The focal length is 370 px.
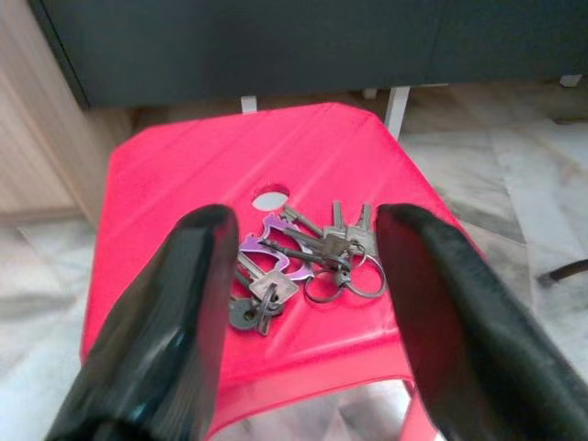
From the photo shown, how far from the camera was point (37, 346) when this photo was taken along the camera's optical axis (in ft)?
2.21

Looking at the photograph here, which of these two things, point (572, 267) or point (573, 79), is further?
point (573, 79)

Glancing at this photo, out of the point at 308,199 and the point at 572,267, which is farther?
the point at 572,267

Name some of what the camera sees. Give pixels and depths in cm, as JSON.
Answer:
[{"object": "red stool", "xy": [184, 174], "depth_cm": 32.5}]

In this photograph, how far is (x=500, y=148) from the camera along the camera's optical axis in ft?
3.46

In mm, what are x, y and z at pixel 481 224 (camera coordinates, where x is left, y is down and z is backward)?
(-442, 18, -861)

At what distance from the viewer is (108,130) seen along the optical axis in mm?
938

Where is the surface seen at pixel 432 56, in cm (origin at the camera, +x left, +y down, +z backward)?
(-31.3, -35.9, -82.7)

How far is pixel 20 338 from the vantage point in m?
0.69

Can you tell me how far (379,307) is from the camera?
239 millimetres

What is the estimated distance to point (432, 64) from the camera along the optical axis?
841 mm

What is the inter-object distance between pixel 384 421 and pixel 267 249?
0.47m

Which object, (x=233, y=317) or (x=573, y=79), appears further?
(x=573, y=79)

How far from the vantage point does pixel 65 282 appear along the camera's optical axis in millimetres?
771

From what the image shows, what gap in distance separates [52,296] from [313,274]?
2.346 ft

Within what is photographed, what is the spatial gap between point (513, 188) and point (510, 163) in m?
0.10

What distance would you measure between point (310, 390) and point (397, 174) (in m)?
0.19

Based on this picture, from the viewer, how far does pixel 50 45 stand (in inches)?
27.91
